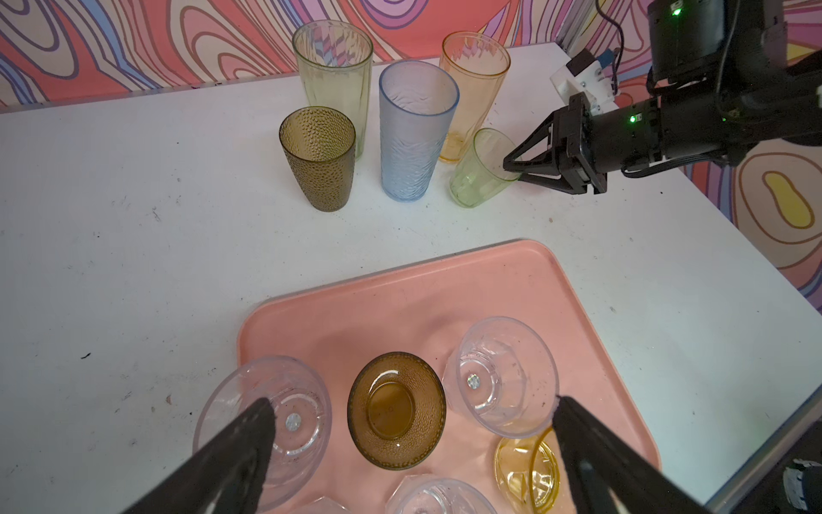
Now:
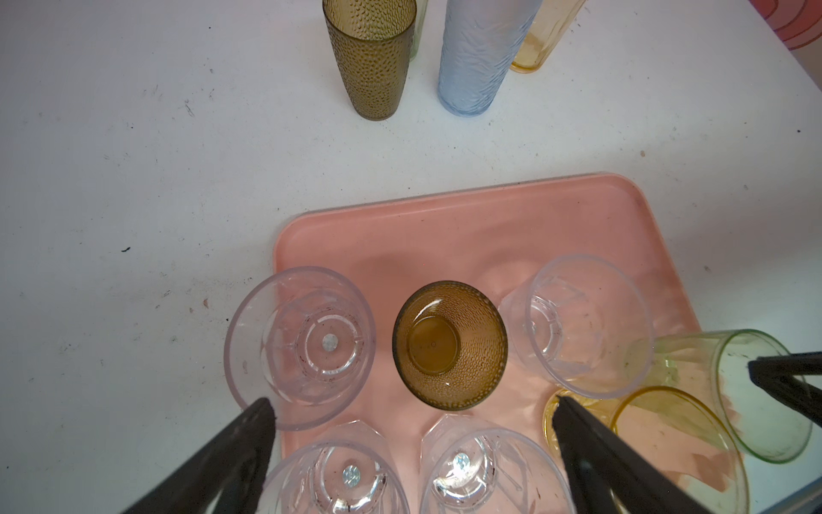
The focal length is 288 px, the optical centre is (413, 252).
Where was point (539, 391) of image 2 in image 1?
[488, 439]
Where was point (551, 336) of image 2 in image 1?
[493, 386]
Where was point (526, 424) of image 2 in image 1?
[480, 473]
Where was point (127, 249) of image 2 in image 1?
[87, 356]
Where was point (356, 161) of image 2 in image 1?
[313, 248]
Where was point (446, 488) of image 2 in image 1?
out of view
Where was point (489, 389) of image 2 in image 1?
[433, 444]
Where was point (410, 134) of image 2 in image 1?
[360, 221]
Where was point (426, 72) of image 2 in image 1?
[371, 168]
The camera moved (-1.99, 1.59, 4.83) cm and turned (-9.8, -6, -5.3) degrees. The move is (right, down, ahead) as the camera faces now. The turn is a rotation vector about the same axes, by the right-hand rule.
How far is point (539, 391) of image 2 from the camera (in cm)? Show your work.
In image 1: (488, 439)
Lens distortion: small, but non-square pixels can throw off triangulation
Depth ≈ 25.3 cm
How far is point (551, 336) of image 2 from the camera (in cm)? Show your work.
In image 1: (493, 386)
Lens distortion: small, but non-square pixels can throw off triangulation
Depth ≈ 26.5 cm
